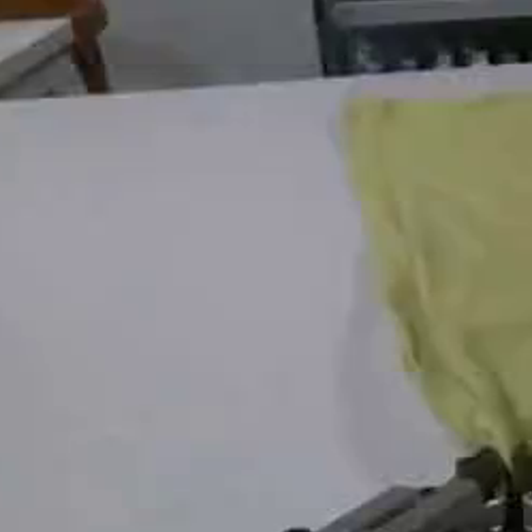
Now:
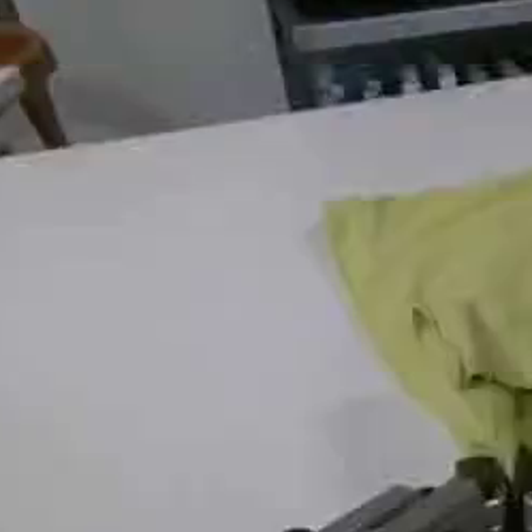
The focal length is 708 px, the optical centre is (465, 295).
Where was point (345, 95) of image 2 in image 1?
[379, 69]
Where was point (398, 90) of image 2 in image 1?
[430, 67]
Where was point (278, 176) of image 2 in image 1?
[291, 133]
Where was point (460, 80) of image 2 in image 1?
[491, 62]
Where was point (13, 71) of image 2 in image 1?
[66, 23]
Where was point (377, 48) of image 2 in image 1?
[415, 29]
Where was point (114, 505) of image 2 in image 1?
[104, 383]
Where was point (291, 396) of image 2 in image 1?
[267, 313]
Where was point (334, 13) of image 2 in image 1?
out of view
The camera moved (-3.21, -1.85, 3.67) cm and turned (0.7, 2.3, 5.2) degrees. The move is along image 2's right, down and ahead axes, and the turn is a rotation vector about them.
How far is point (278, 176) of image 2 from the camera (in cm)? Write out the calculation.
Same point in image 1: (291, 133)
Lens distortion: small
Without the rotation = (291, 133) rotated by (-0.7, -2.3, -5.2) degrees = (247, 158)
Disparity in x = 247 - 278 = -31 px
Pixels from centre = 247 - 465 = -218 px
Depth = (focal length * move right - pixels from centre * move ahead) / disparity = (708 * (-3.21) - (-218) * 3.67) / (-31) = (-2272.68 - (-800.06)) / (-31) = -1472.62 / (-31) = 47.5 cm
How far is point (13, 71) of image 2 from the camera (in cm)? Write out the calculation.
Same point in image 1: (66, 23)
Lens distortion: too large to triangulate
Estimated depth: about 83.3 cm
